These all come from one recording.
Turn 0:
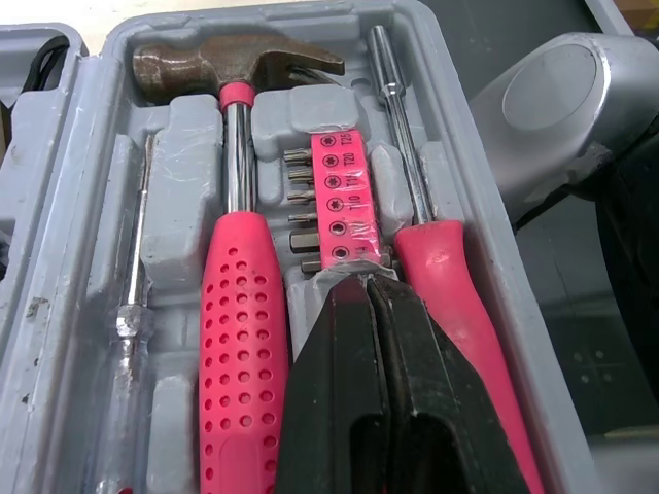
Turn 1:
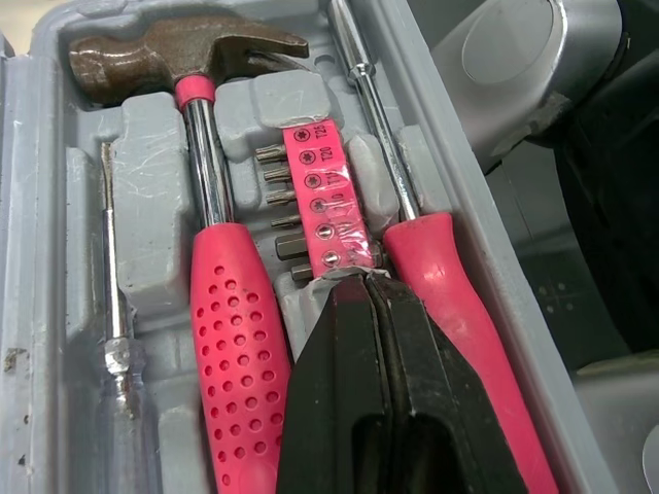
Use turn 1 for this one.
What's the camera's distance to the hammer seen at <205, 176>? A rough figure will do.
The estimated depth of the hammer seen at <205, 176> from the camera is 11cm.
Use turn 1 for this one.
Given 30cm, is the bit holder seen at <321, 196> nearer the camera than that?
Yes
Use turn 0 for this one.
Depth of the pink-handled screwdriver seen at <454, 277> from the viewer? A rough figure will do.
Looking through the camera, the pink-handled screwdriver seen at <454, 277> is about 10cm away.
